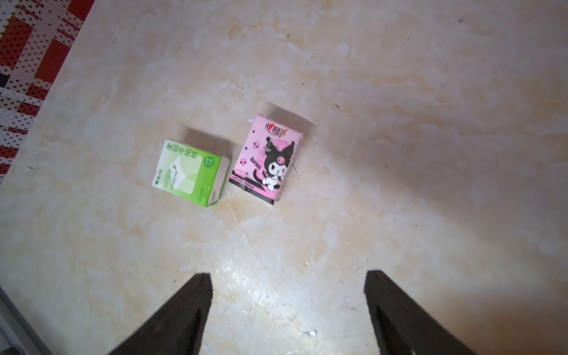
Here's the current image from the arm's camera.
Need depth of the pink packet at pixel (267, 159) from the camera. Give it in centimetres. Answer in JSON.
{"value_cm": 19.6}
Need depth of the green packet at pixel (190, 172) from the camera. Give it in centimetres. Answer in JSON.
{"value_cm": 21.3}
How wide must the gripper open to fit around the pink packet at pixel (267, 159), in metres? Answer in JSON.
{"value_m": 0.052}
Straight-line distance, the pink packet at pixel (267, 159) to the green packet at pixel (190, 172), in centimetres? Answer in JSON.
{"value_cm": 8.6}
